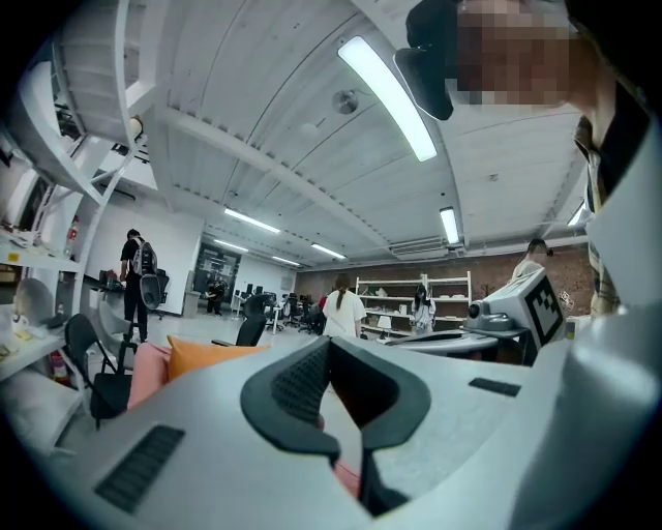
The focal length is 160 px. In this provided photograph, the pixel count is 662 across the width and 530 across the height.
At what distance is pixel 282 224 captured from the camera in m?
3.869

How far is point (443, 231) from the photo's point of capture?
3083mm

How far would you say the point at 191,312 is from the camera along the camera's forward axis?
3.378 meters

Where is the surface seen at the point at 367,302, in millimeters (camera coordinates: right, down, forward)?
(1150, 1183, 4537)

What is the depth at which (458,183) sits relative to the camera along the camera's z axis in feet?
4.951

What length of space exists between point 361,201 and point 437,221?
164.2 centimetres

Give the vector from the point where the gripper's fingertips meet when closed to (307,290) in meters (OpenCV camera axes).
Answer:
(-0.795, 0.920, 5.451)

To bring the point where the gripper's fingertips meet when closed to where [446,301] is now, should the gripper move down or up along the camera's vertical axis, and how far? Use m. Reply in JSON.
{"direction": "down", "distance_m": 0.828}

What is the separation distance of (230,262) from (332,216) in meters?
3.732

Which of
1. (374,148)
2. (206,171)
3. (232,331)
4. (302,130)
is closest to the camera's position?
(302,130)

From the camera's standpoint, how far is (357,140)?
1489mm

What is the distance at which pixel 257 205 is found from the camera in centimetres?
307.2

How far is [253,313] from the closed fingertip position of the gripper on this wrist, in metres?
0.952

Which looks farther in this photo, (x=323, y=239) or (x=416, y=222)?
(x=323, y=239)

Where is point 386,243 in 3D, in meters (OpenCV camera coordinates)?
(1.512, -0.527, 3.989)

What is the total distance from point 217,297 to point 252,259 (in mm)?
1717

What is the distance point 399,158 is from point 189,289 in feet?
17.728

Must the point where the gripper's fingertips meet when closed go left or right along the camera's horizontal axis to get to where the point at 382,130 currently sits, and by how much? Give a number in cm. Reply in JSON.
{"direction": "right", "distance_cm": 55.3}

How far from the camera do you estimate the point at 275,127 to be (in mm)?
1395

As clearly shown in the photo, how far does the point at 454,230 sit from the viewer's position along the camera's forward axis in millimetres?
2194

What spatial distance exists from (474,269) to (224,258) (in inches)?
278.44

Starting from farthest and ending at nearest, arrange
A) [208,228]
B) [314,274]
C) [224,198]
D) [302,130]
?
[314,274]
[208,228]
[224,198]
[302,130]

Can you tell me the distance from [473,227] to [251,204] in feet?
15.548

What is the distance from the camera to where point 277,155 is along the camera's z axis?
1.806 metres

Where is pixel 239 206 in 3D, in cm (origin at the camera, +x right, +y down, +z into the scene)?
(-203.8, -129.5, 313.7)

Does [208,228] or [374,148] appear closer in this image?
[374,148]

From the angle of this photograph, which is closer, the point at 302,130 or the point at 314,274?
the point at 302,130
